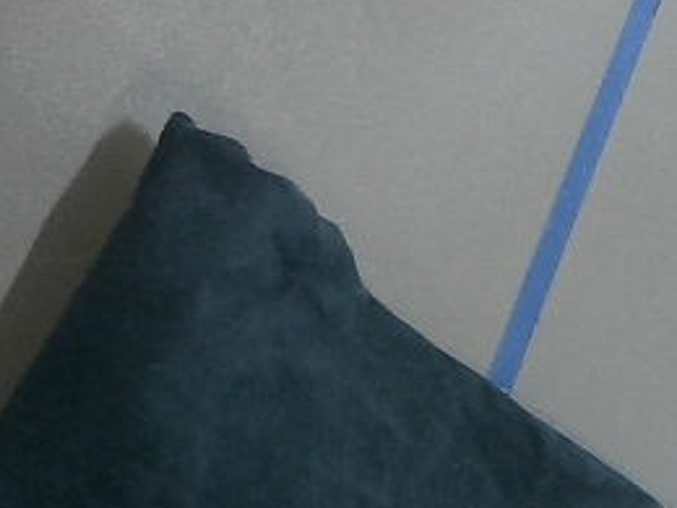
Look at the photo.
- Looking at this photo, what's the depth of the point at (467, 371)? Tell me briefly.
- Around 30.0 centimeters.
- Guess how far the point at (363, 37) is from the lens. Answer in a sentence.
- Its depth is about 28.5 centimeters.
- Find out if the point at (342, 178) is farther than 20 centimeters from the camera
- Yes
